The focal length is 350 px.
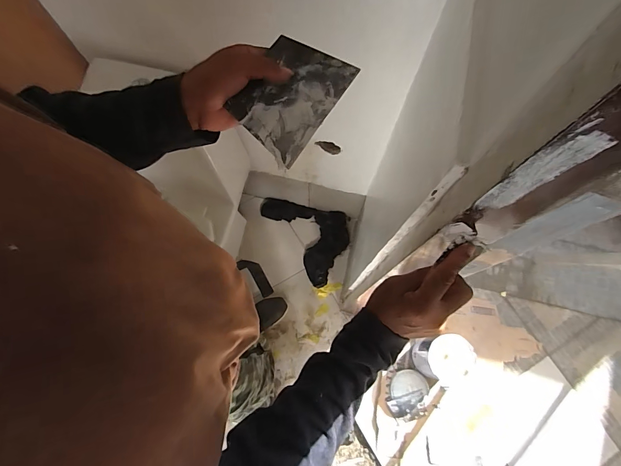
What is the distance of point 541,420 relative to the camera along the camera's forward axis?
144.6 centimetres

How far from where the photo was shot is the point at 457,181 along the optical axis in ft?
1.140

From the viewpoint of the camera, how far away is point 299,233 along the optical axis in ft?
5.177

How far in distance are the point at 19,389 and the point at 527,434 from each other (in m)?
1.793

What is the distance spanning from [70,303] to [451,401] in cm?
157.9

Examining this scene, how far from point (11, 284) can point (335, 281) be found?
1388mm

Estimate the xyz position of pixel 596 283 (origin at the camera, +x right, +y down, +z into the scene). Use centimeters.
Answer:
(134.1, 23.4, 161.9)

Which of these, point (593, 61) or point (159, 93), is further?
point (159, 93)

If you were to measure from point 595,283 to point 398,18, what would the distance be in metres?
1.670

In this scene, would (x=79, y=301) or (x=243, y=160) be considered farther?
(x=243, y=160)

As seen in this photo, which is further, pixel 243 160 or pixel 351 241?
pixel 351 241

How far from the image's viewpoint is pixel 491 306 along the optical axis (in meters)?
1.550

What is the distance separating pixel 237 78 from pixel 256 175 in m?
1.073

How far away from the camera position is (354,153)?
40.96 inches

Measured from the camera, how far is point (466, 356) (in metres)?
1.275

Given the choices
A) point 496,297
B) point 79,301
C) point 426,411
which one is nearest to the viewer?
point 79,301

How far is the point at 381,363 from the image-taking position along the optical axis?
388 millimetres

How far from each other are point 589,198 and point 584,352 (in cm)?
169.3

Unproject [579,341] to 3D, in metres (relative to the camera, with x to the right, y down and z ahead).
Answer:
(1.185, 0.477, 1.523)

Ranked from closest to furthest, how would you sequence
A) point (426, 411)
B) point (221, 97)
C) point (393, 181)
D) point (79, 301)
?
point (79, 301) → point (221, 97) → point (393, 181) → point (426, 411)

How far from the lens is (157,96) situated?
1.213 feet

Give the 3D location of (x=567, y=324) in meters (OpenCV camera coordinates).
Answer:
(1.151, 0.412, 1.549)

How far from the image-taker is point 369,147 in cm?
97.8
